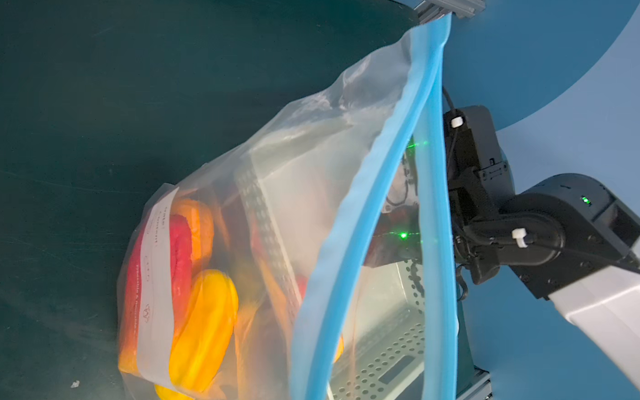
lens-to-point at (49, 352) distance:
25 cm
the point at (173, 74) camera depth:
34 cm
farthest of the point at (102, 342) and the point at (560, 368):
The point at (560, 368)
the point at (507, 104) or the point at (593, 289) in front:
The point at (593, 289)
